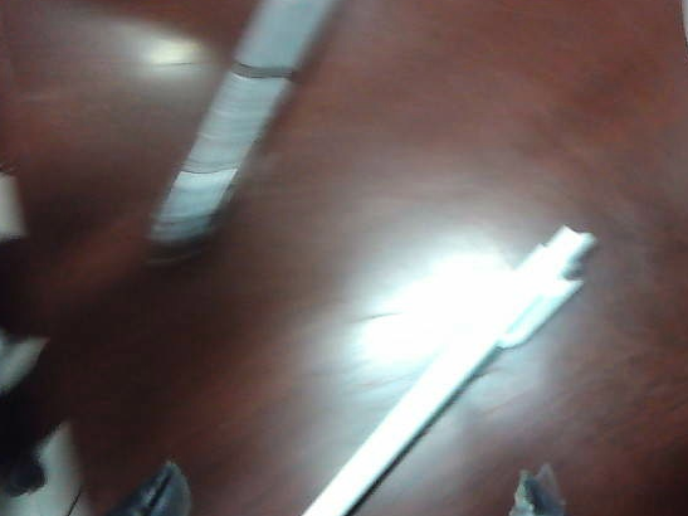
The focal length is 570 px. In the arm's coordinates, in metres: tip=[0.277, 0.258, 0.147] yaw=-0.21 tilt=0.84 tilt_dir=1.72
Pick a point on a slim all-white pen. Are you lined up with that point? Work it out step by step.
Slim all-white pen: pixel (430, 395)
Going straight down, the gripper lands at: (487, 440)
Error right in the picture ~ -0.019 m
Error up in the picture ~ 0.014 m
Picture right, in the arm's axes = (cos(yaw), sin(yaw)) = (cos(-0.21), sin(-0.21)) = (0.978, -0.208)
Picture up, in the arm's axes = (-sin(yaw), cos(yaw)) = (0.208, 0.978)
Move = error right * picture right + error up * picture up = -0.019 * (0.978, -0.208) + 0.014 * (0.208, 0.978) = (-0.016, 0.018) m
Goal = tip + move = (0.277, 0.258) + (-0.016, 0.018) = (0.261, 0.276) m
Distance to move = sqrt((-0.016)**2 + 0.018**2) = 0.024 m
Lined up (within 0.02 m)? 0.024 >= 0.02, so no
